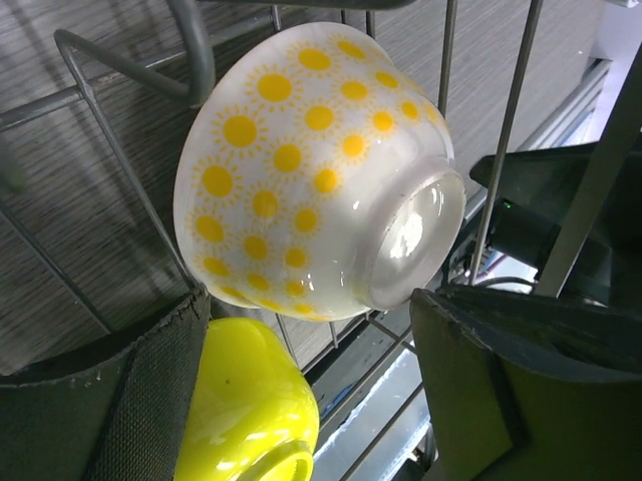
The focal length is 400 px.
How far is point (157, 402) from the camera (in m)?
0.097
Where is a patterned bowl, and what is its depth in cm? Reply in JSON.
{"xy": [319, 199], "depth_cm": 9.8}
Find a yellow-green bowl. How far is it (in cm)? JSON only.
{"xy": [253, 420], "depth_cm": 12.9}
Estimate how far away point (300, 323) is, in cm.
25.6
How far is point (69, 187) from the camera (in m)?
0.120
